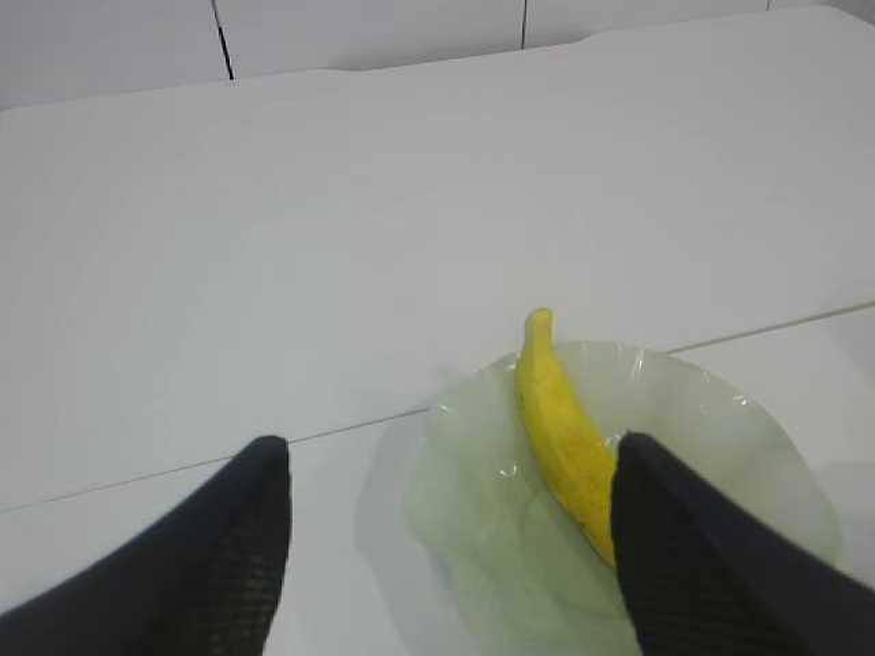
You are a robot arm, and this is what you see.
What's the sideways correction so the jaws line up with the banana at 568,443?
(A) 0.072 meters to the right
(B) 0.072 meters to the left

(A)

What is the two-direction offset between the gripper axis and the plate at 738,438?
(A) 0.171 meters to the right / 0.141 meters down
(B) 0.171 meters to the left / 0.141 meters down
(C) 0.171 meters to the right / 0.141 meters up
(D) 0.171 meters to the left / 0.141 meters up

(A)

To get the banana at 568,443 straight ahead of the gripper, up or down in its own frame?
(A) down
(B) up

(A)

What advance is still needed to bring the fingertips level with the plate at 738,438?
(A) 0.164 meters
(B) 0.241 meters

(B)

